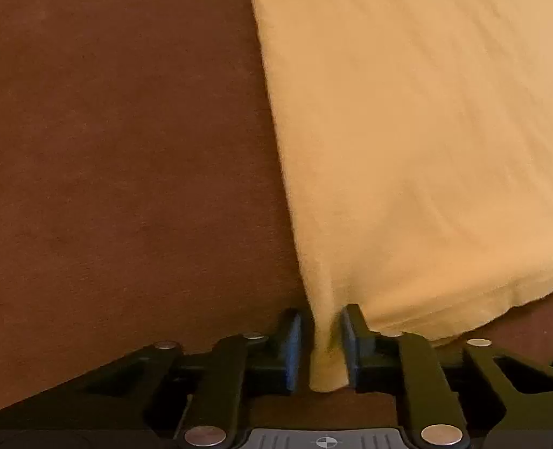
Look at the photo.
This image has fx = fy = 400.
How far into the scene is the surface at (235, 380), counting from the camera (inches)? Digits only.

3.1

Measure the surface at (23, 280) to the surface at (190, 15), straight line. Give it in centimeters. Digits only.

14.0

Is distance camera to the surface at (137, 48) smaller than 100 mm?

no

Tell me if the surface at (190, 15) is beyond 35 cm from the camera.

no

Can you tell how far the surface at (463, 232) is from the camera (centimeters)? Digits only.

19.3

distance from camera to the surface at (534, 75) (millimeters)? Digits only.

238

